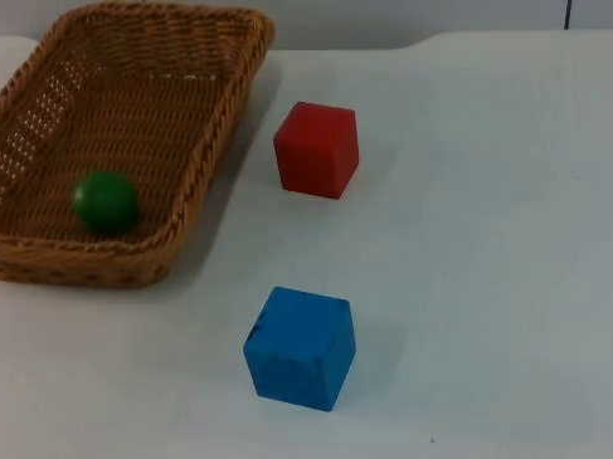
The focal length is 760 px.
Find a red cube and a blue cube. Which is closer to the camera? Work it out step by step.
Red cube: pixel (316, 150), depth: about 55.0 cm
Blue cube: pixel (300, 348), depth: about 42.7 cm
Comparison: 42.7 < 55.0
Closer to the camera: blue cube
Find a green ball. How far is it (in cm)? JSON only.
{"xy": [106, 200], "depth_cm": 53.2}
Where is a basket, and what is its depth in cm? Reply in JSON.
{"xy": [207, 151], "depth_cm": 53.4}
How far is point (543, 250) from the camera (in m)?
0.53
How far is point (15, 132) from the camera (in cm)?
59.1
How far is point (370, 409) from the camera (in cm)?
45.7
